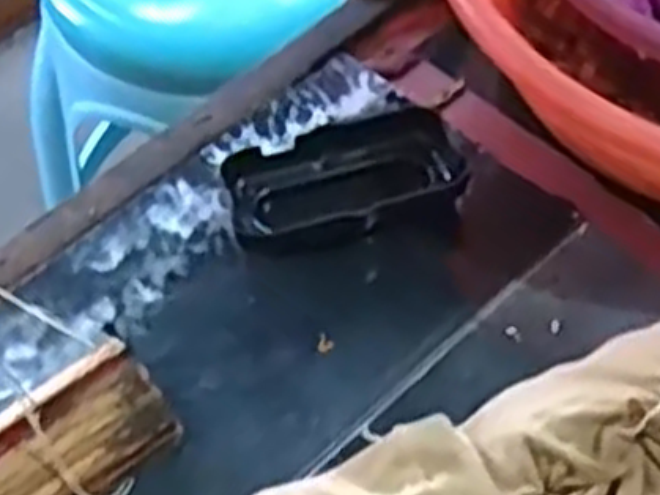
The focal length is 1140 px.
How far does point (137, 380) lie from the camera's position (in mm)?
443

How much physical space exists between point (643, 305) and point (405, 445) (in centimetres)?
14.5

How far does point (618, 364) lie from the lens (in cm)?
44.5

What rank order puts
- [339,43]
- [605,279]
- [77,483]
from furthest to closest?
[339,43], [605,279], [77,483]

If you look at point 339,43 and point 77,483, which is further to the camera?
point 339,43

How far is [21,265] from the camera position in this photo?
516mm

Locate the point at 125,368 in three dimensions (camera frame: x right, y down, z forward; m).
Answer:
(-0.080, 0.047, 0.442)

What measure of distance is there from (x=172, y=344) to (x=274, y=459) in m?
0.071

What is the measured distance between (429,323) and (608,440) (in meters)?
0.104

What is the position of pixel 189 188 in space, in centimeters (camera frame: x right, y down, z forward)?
(-6.7, -2.8, 54.1)

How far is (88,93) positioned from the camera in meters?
0.931

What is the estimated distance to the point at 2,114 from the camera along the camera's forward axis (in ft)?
4.586

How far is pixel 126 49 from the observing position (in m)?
0.909

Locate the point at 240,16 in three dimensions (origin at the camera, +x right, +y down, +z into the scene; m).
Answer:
(-0.072, -0.183, 0.903)

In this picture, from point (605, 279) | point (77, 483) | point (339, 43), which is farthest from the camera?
point (339, 43)

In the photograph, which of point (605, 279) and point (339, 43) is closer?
point (605, 279)

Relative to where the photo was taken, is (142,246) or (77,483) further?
(142,246)

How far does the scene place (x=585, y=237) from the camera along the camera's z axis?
52.6cm

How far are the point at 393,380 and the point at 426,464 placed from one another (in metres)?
0.069

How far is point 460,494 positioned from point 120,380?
137 millimetres

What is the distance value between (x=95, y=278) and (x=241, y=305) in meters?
0.069

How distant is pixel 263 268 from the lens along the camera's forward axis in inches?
20.44

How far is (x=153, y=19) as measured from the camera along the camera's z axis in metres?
0.901
